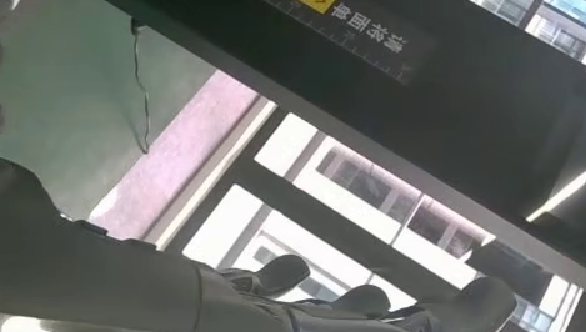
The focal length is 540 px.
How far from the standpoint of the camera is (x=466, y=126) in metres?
0.301

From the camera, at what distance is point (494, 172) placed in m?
0.290

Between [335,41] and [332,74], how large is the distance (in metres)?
0.023

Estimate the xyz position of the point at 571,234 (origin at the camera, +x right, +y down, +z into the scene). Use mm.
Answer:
(153, 38, 276)

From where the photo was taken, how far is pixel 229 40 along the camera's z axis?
0.333 metres

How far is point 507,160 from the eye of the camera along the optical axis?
0.292 meters

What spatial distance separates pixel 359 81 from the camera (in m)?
0.315

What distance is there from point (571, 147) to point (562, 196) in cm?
3.1

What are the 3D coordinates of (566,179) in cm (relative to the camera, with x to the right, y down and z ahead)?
(15.5, 0.7, 28.6)

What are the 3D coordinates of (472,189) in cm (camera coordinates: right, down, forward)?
(10.0, 1.3, 28.9)

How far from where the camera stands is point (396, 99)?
310mm

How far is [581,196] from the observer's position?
0.926 ft

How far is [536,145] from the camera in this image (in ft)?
0.964

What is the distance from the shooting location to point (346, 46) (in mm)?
324

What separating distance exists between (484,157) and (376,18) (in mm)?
110
